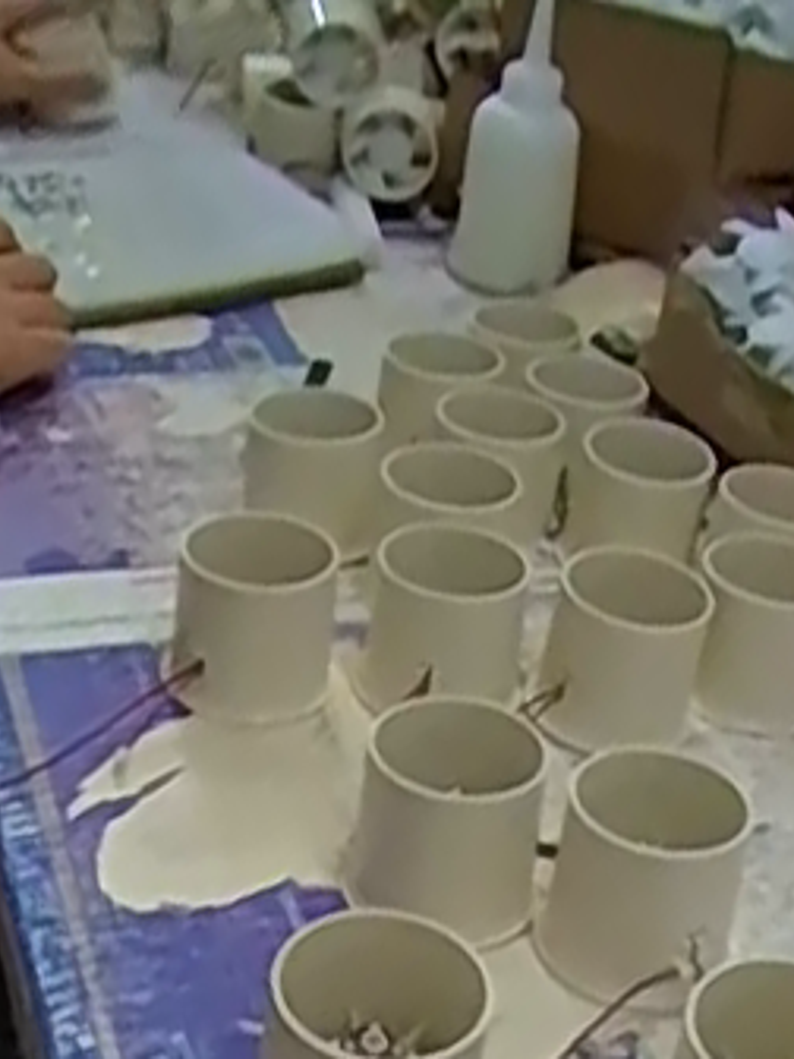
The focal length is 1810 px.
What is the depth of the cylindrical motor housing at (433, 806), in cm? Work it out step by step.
Edges: (474, 698), (476, 946)
Real span ~ 7.0 cm
Apparent span = sqrt((476 - 474)**2 + (946 - 698)**2) = 248 px
Depth = focal length * real span / apparent span = 1810 * 7.0 / 248 = 51.1 cm
